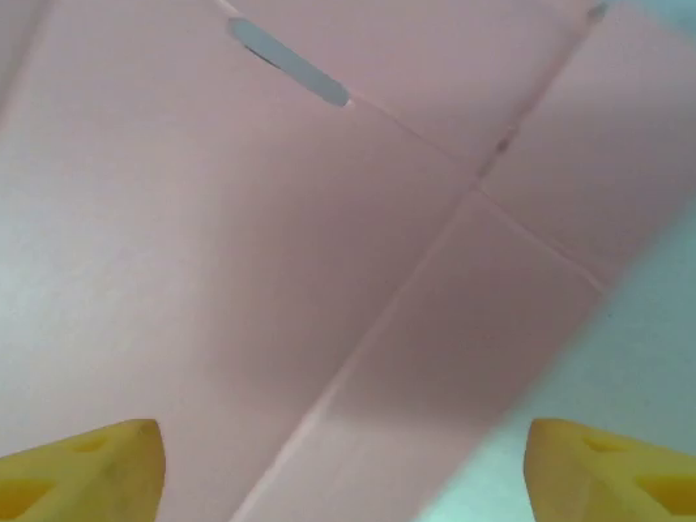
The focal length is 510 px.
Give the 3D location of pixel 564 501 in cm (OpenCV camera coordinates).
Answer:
(3.4, 3.8, 8.1)

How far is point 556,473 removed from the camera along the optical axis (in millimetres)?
84

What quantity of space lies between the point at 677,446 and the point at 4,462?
117mm

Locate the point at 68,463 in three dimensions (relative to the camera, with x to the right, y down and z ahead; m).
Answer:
(-0.040, 0.029, 0.072)

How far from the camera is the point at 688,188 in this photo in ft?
0.34

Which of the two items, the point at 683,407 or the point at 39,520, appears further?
the point at 683,407

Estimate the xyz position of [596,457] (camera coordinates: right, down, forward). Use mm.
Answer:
(37, 29, 75)

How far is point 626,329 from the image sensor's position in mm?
108

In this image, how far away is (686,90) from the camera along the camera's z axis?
10.5cm

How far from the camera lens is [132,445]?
0.264 ft

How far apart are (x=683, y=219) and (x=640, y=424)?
0.04 meters

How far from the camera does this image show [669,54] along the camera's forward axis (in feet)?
0.35

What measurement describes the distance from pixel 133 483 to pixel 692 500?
0.272 feet

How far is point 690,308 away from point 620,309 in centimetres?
1.2

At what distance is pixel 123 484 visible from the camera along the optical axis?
77 millimetres

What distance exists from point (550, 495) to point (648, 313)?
4.5cm

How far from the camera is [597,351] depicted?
0.362ft

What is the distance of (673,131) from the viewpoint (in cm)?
10.4
